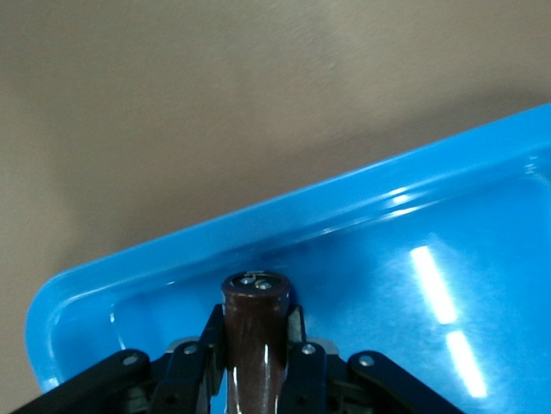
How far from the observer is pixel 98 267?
136 mm

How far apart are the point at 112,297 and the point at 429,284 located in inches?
5.69

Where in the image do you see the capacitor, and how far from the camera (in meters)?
[256,331], 0.136 meters

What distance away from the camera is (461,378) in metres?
0.15

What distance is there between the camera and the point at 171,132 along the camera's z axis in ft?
0.52

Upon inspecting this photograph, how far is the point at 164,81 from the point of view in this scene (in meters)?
0.16

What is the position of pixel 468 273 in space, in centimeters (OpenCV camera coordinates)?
(8.3, 2.8, 14.5)

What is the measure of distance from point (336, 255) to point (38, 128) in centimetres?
16.2

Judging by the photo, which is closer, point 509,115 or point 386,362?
point 386,362

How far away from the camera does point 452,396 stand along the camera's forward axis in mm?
154

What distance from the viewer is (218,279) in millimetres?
162

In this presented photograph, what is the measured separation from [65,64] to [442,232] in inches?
7.64

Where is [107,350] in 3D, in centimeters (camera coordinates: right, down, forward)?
(-8.7, 7.1, 16.8)

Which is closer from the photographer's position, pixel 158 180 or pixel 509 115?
pixel 509 115

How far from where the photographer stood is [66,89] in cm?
16.3

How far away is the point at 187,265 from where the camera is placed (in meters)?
0.13

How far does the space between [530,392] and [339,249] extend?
4.19 inches

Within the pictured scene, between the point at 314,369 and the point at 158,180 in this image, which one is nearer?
the point at 314,369
